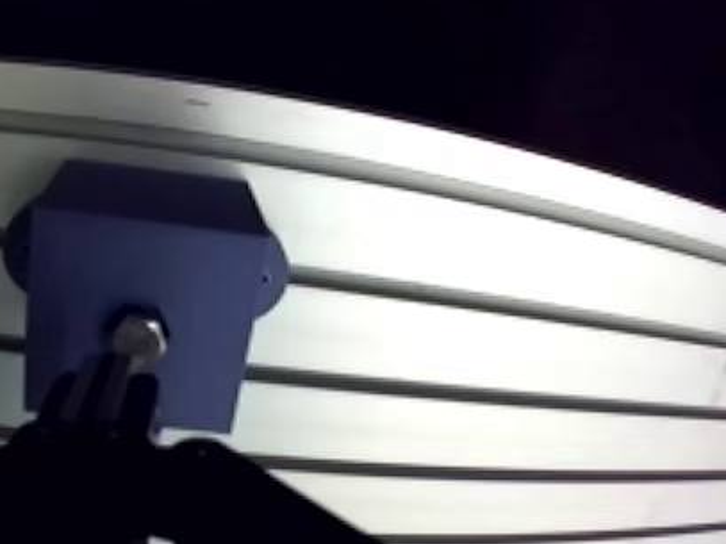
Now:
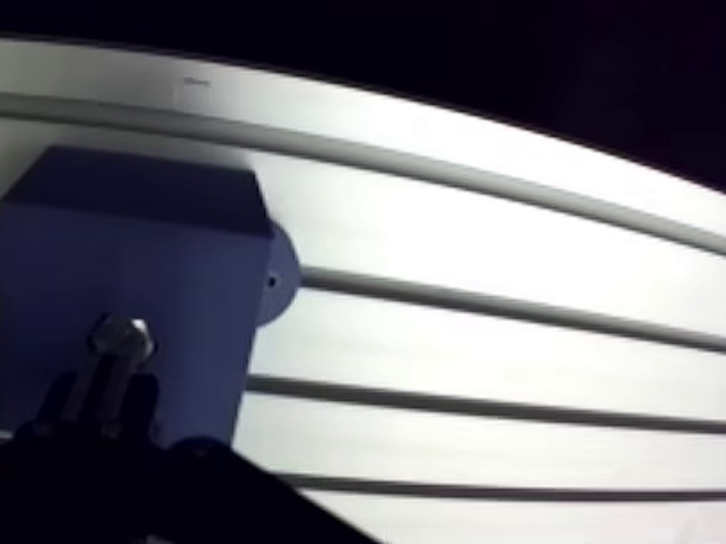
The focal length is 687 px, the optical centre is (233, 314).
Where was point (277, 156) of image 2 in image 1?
[270, 168]
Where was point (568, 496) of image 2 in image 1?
[540, 476]
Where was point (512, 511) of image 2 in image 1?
[488, 490]
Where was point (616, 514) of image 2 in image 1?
[586, 494]
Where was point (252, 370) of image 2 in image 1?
[249, 360]
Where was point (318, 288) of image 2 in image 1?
[304, 284]
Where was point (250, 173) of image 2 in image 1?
[244, 183]
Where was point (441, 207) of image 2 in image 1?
[416, 212]
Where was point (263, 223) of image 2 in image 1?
[258, 227]
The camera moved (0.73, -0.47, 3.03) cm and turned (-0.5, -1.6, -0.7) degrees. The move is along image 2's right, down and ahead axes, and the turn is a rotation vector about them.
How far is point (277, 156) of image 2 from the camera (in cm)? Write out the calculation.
In image 1: (270, 168)
Lens distortion: small
Without the rotation = (270, 168) rotated by (0.5, 1.6, 0.7) degrees = (291, 162)
Parallax in x = 291 - 277 = 14 px
Pixels from centre = 291 - 233 = 58 px
Depth = (focal length * move right - pixels from centre * move ahead) / parallax = (687 * 0.73 - 58 * 3.03) / 14 = (501.51 - 175.74) / 14 = 325.77 / 14 = 23.3 cm
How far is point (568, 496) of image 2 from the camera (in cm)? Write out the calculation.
In image 1: (540, 476)
Lens distortion: too large to triangulate
Depth by eye ~ 32.9 cm
